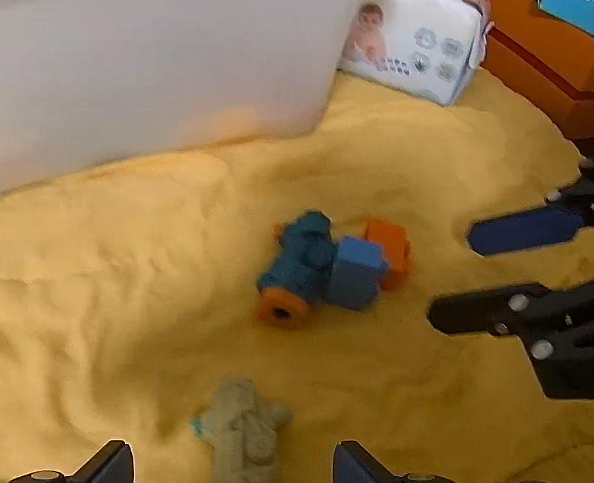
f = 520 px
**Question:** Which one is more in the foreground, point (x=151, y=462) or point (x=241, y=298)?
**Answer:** point (x=151, y=462)

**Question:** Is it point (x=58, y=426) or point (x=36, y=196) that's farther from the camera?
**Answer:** point (x=36, y=196)

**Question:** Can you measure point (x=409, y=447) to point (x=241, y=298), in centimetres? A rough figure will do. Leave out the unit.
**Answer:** 10

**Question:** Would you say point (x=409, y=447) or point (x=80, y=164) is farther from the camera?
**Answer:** point (x=80, y=164)

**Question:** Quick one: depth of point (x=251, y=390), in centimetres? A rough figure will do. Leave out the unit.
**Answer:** 19

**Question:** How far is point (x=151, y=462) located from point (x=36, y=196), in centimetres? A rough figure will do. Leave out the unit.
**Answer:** 16

